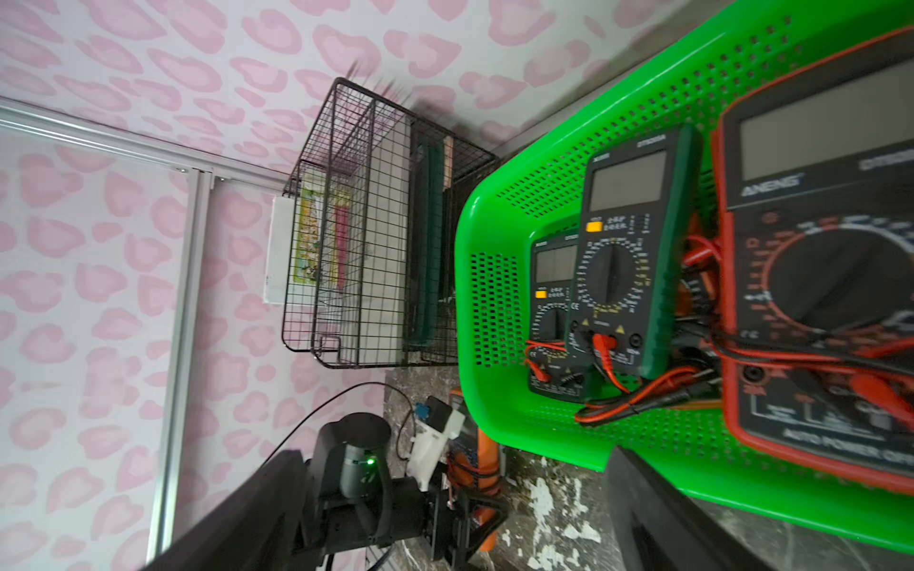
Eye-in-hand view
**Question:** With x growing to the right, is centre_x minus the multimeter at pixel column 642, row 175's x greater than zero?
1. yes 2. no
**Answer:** 2

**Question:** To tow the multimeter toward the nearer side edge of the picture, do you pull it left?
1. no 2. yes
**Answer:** 1

